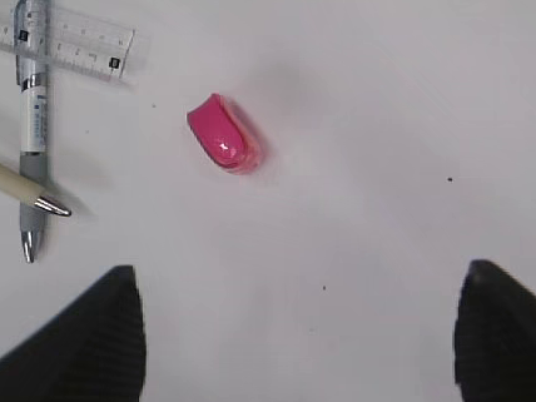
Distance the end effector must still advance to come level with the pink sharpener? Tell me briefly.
Approximately 6.1 in.
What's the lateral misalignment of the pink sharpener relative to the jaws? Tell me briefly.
1.2 in left, more or less.
